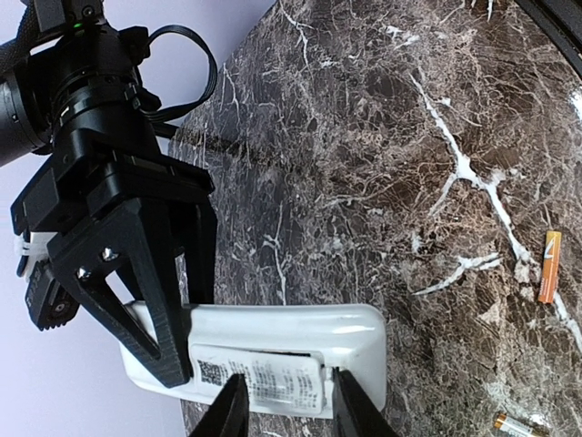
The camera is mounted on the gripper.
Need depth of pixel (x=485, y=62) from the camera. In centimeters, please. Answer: Looks like 18.3 centimeters.
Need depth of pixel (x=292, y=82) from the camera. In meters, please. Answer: Its depth is about 0.369 meters.
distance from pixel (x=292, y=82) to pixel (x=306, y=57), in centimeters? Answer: I get 3.7 centimeters.
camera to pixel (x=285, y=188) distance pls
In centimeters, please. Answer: Approximately 35.3 centimeters.
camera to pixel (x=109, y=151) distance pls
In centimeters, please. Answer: It's roughly 10.5 centimeters from the lens.
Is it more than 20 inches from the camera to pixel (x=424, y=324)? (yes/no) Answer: no
